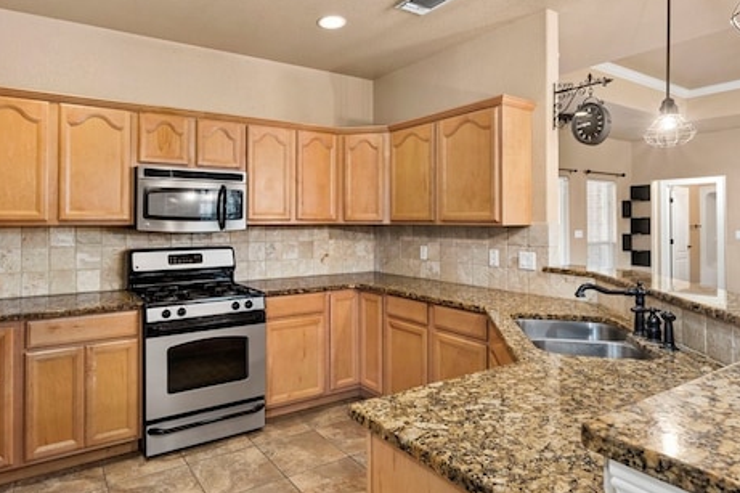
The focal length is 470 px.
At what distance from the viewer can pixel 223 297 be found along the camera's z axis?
287cm

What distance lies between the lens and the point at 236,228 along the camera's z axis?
10.6ft

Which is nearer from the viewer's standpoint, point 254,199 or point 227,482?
point 227,482

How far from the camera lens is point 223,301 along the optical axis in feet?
9.38

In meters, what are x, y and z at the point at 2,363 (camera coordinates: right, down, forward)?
(-1.88, 0.60, 2.22)

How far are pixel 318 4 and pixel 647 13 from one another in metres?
2.08

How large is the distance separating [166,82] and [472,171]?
7.46 ft

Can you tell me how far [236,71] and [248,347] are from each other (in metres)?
2.15

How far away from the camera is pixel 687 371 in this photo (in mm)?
1603

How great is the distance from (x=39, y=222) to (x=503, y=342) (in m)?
2.59

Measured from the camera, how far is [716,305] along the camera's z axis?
1.74m

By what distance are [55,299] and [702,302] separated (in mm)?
3192

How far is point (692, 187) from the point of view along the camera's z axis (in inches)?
291

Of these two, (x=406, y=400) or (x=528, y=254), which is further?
(x=528, y=254)

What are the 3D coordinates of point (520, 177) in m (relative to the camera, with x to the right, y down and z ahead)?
(0.93, -0.44, 3.07)

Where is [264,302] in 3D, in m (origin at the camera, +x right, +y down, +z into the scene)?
(-0.71, 0.37, 3.05)

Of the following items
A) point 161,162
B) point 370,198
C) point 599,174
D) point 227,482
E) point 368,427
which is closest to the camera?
point 368,427

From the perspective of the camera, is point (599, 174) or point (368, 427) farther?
point (599, 174)

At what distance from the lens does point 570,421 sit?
1152 mm

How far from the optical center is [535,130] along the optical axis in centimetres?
308

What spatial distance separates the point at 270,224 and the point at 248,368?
1064 mm

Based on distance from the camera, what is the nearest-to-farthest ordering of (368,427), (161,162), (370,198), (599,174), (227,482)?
(368,427) < (227,482) < (161,162) < (370,198) < (599,174)

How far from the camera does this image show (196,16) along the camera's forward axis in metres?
2.87
